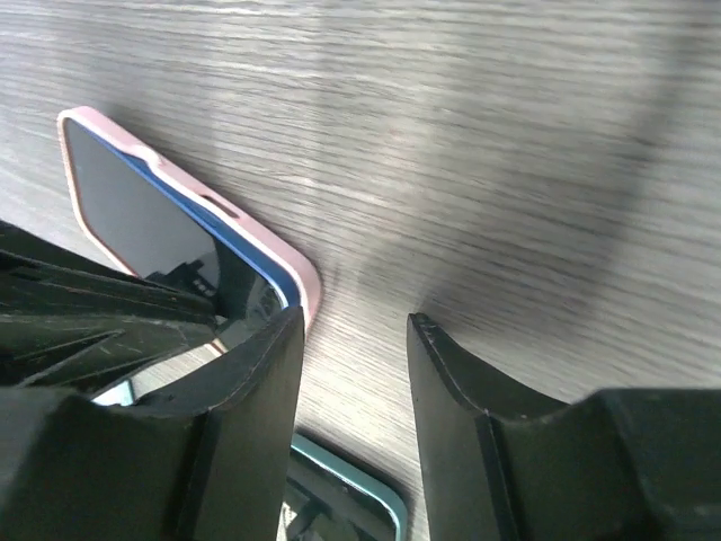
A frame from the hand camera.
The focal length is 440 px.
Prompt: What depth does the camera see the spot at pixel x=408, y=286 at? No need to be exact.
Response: around 6 inches

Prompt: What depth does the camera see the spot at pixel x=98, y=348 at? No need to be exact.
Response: around 6 inches

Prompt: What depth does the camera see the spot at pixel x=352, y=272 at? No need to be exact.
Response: around 6 inches

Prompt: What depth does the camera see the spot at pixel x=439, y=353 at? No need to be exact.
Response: around 4 inches

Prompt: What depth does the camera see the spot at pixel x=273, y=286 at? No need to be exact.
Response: around 6 inches

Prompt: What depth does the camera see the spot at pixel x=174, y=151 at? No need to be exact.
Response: around 7 inches

